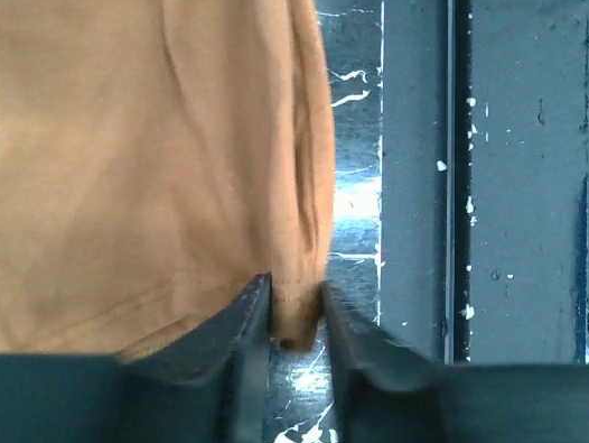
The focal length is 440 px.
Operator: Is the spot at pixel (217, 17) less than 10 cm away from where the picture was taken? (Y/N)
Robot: N
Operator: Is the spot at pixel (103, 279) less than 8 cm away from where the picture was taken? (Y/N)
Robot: N
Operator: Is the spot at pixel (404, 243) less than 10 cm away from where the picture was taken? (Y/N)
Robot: N
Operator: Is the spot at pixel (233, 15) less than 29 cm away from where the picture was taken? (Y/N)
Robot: Y
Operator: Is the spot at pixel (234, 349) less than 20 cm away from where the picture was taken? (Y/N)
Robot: Y
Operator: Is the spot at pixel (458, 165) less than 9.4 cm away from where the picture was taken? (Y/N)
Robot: N
